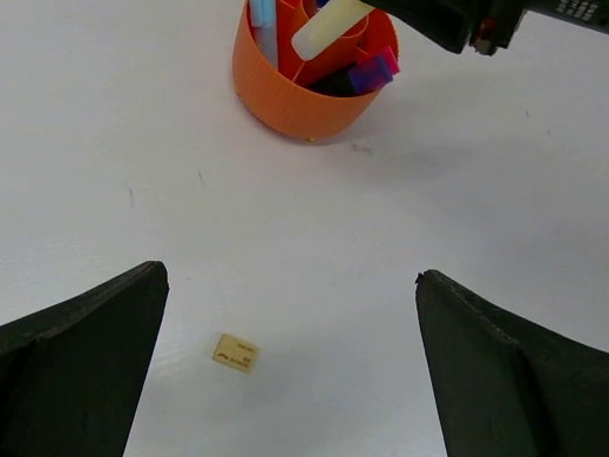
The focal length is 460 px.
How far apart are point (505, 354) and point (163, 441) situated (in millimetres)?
337

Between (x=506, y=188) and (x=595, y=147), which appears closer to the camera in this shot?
(x=506, y=188)

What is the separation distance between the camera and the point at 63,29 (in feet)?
1.422

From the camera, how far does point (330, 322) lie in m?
0.424

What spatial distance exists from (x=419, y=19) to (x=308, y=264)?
0.236 m

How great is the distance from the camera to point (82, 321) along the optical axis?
3.82 inches

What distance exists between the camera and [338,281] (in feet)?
1.443

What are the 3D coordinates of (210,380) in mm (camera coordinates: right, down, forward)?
(-77, 124, 377)

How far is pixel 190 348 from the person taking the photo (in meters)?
0.380

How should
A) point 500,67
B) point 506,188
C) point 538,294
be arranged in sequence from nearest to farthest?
point 538,294 < point 506,188 < point 500,67

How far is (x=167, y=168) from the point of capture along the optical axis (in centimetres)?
42.2

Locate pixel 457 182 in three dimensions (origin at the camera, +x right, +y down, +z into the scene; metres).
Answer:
(0.174, -0.052, 0.525)

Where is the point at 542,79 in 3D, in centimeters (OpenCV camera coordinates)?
(33.2, -20.8, 63.4)

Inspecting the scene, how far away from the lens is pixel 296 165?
46.6cm

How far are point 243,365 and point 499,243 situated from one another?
317mm

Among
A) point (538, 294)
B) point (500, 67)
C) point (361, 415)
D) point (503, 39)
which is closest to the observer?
point (503, 39)

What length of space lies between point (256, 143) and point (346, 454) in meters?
0.296

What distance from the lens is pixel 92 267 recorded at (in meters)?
0.376

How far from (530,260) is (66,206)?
482mm

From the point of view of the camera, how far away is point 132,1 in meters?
0.467

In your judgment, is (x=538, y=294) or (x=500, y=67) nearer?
(x=538, y=294)

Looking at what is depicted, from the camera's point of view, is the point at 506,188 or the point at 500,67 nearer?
the point at 506,188

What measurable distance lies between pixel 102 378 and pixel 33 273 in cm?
30.4
